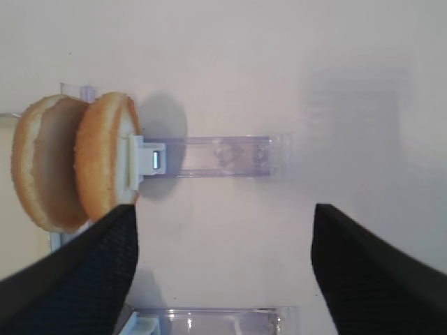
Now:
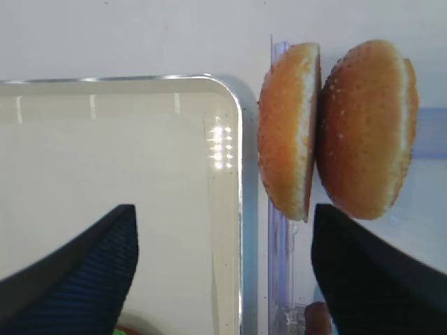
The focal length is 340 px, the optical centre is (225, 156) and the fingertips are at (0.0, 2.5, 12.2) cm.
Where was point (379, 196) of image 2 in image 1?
[97, 209]
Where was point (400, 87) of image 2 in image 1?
[103, 130]
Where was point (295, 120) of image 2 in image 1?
[21, 157]
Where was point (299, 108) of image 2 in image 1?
[24, 148]
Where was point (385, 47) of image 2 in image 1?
[106, 99]
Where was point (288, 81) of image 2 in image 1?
[22, 127]
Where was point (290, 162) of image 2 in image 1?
[22, 188]
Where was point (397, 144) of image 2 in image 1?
[100, 171]
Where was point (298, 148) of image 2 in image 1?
[26, 177]
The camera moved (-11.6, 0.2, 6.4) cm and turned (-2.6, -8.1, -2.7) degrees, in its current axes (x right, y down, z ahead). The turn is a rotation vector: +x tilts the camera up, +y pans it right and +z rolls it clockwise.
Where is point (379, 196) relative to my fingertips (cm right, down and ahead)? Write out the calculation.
Match in image 1: (97, 209)
Lens distortion: small
Corrected for the turn = (97, 209) rotated by (2.6, 8.1, 2.7) degrees = (148, 187)
Disparity in x = 148 - 379 = -231 px
Pixels from centre = 148 - 225 = -77 px
Depth = (focal length * move right - pixels from centre * move ahead) / disparity = (340 * (-11.6) - (-77) * 6.4) / (-231) = (-3944 - (-492.8)) / (-231) = -3451.2 / (-231) = 14.9 cm
Right of the camera = (x - centre x) * depth / focal length = (379 - 225) * 14.9 / 340 = 6.7 cm
Down from the camera = (y - centre y) * depth / focal length = (196 - 156) * 14.9 / 340 = 1.8 cm
From the fingertips = (right, down, depth) - fingertips = (6.7, 1.8, 14.9) - (0.0, 2.5, 12.2) = (6.7, -0.7, 2.7) cm
Between the fingers? no
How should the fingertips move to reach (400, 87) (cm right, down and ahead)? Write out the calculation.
Match in image 1: (103, 130)
Lens distortion: small
Corrected for the turn = (103, 130) rotated by (2.6, 8.1, 2.7) degrees = (156, 111)
Disparity in x = 156 - 400 = -244 px
Pixels from centre = 156 - 225 = -69 px
Depth = (focal length * move right - pixels from centre * move ahead) / disparity = (340 * (-11.6) - (-69) * 6.4) / (-244) = (-3944 - (-441.6)) / (-244) = -3502.4 / (-244) = 14.4 cm
Right of the camera = (x - centre x) * depth / focal length = (400 - 225) * 14.4 / 340 = 7.4 cm
Down from the camera = (y - centre y) * depth / focal length = (87 - 156) * 14.4 / 340 = -2.9 cm
From the fingertips = (right, down, depth) - fingertips = (7.4, -2.9, 14.4) - (0.0, 2.5, 12.2) = (7.4, -5.4, 2.2) cm
Between the fingers? no
